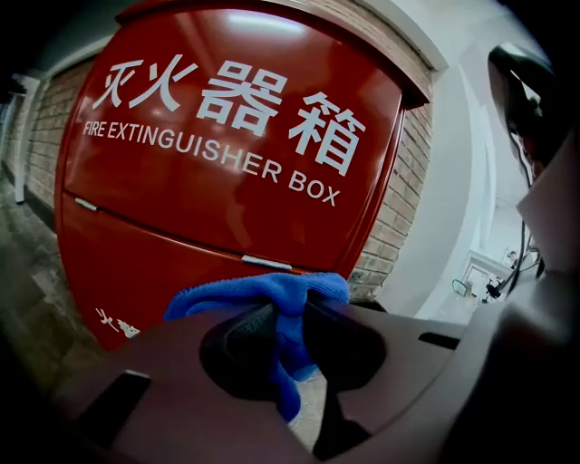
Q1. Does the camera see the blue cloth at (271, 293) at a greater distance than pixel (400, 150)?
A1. No

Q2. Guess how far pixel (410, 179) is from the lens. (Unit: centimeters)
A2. 40.4cm

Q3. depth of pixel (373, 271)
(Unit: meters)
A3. 0.473m

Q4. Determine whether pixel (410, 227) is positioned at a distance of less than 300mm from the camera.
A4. No

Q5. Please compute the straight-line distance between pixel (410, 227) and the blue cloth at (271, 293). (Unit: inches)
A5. 25.4in

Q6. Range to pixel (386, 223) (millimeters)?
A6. 422mm

